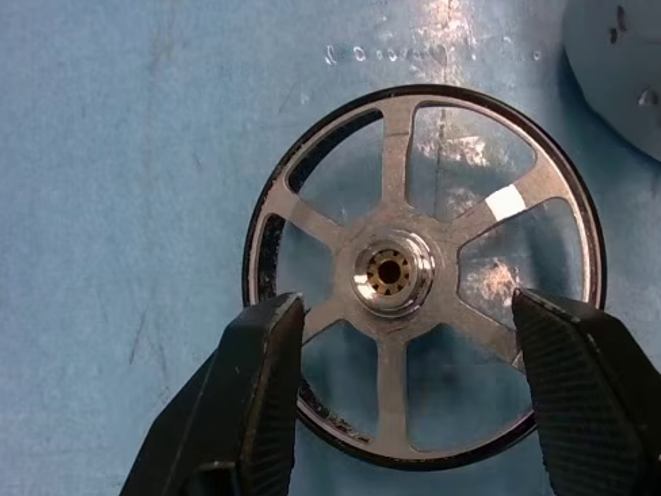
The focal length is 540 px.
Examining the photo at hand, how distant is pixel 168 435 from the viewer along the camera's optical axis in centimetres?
6.7

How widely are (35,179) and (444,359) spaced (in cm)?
14.0

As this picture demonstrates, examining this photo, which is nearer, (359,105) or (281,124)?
(359,105)

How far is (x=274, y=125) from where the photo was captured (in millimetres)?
158

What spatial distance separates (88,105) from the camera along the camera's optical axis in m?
0.176

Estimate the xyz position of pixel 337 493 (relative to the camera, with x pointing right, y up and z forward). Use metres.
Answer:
(0.002, -0.061, 0.130)

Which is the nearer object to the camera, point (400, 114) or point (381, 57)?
point (400, 114)

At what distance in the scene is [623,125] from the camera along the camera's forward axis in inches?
4.95

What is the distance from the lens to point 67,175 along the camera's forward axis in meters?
0.173

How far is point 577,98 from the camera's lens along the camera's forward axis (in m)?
0.136

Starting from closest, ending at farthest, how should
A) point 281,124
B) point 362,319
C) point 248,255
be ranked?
point 362,319, point 248,255, point 281,124

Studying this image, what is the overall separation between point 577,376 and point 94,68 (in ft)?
0.562

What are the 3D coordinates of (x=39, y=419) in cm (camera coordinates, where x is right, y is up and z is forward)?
(-8.6, -5.1, 16.1)

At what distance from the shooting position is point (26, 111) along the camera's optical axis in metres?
0.182

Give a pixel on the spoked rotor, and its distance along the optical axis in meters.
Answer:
(394, 269), 0.114 meters

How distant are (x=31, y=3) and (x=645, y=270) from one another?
0.210 meters

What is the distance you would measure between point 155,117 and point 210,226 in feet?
0.136

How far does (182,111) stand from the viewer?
0.547 ft
